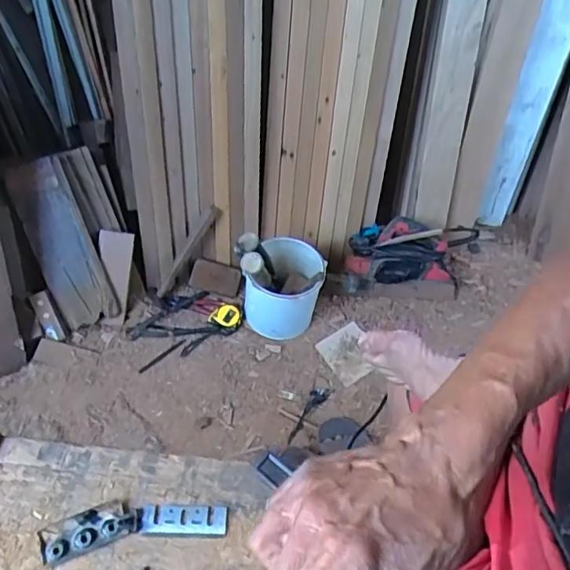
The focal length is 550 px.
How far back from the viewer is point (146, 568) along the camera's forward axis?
1.693 ft

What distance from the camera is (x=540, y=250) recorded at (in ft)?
5.39

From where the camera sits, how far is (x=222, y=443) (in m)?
1.21

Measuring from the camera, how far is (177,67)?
3.516 feet

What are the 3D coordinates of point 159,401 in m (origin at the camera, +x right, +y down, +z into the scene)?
(-0.280, 0.260, 1.234)

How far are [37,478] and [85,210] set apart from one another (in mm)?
799

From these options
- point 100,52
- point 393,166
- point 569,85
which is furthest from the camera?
point 569,85

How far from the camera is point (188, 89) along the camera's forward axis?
1.10 meters

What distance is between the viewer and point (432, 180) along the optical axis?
136.0 centimetres

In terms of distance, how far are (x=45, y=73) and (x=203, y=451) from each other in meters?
0.99

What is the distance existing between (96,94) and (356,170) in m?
0.66

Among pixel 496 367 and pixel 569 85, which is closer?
pixel 496 367

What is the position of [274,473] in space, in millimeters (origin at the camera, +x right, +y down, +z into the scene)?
(-11, 193, 567)

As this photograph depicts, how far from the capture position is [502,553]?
1.499 feet

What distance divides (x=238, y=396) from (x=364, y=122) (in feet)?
2.24

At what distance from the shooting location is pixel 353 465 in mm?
328

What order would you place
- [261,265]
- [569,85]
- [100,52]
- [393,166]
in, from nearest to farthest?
[261,265] → [100,52] → [393,166] → [569,85]

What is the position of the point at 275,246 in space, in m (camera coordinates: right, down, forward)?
(-0.021, -0.088, 1.280)

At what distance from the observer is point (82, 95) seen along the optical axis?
1.36 metres

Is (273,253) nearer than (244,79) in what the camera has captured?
No

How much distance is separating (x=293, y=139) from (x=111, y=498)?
929mm

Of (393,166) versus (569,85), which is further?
(569,85)

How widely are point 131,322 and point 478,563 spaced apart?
3.327 feet
